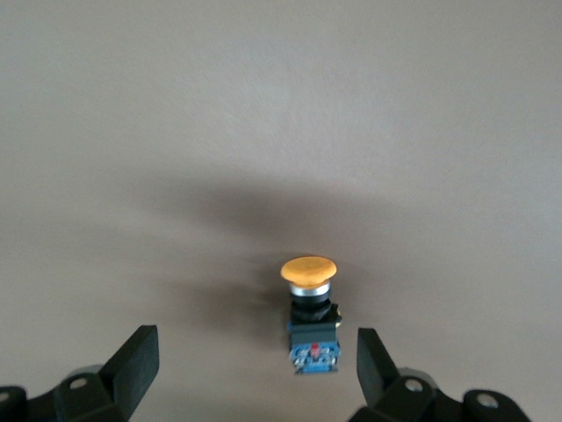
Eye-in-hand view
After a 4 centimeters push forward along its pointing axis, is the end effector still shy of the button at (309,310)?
yep

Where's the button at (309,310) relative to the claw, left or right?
right

